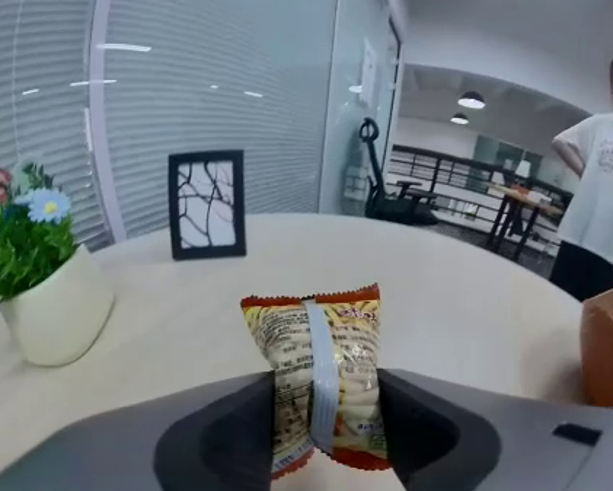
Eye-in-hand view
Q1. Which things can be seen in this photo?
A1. A snack packet, a white table, a black picture frame, a potted plant with flowers, an office chair, a wooden table, a railing, ceiling lamps and part of a person are in view.

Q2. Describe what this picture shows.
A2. A gripper is at a round white table in an office, with a snack packet between its jaws and a framed picture and flower pot nearby.

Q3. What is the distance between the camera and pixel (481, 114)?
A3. approximately 267.7 centimeters

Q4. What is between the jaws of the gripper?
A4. A snack packet

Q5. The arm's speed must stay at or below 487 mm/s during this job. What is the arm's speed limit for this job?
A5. 487 mm/s

